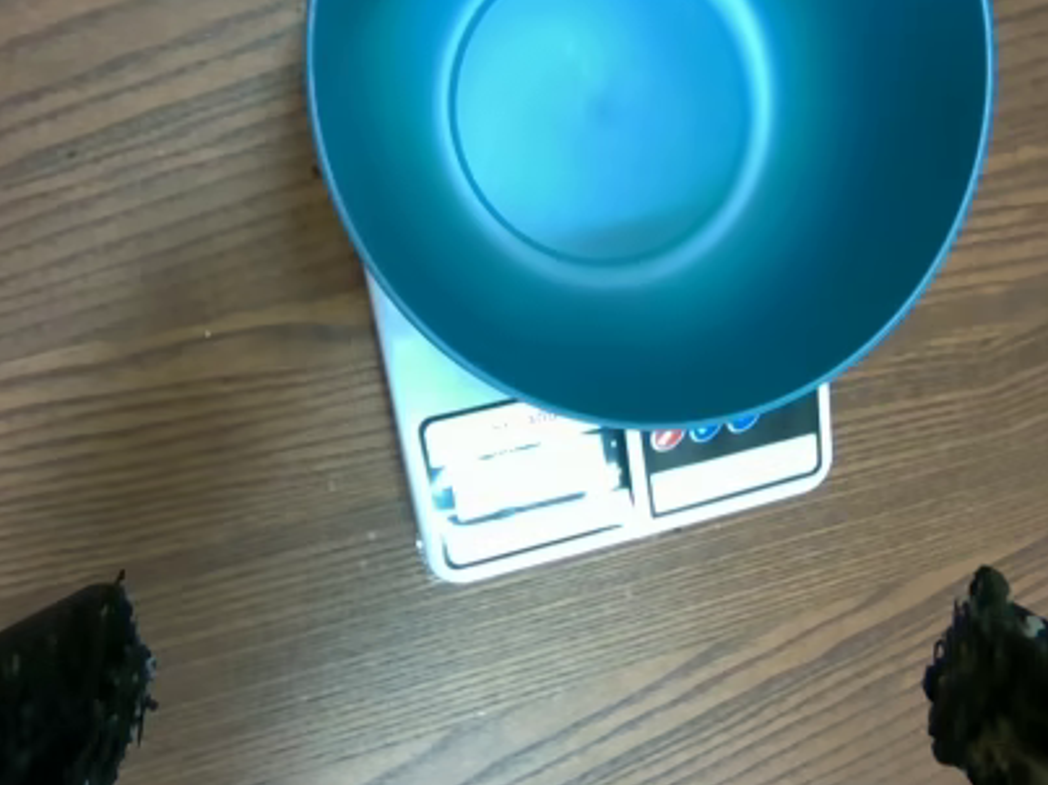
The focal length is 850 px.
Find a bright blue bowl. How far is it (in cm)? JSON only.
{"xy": [651, 61], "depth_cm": 26.2}
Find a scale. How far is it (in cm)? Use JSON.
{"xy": [542, 487], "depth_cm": 28.7}
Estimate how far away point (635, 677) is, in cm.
32.2
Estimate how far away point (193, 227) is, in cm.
26.9
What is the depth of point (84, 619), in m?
0.085
